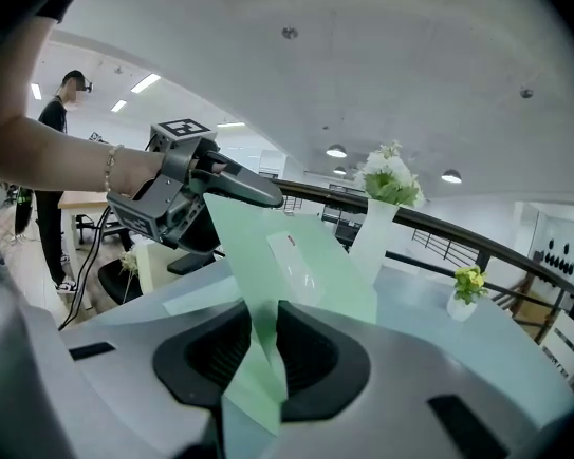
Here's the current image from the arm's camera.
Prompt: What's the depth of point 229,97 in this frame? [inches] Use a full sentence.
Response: From the viewpoint of this photo, point 229,97 is 86.9 in away.

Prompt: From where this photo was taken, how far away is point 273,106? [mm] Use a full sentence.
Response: The estimated depth of point 273,106 from the camera is 2985 mm.

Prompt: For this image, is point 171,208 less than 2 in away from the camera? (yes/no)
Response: no

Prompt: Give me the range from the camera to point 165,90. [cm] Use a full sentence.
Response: The range from the camera to point 165,90 is 239.4 cm.

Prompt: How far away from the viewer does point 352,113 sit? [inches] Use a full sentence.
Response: From the lens, point 352,113 is about 126.8 in away.

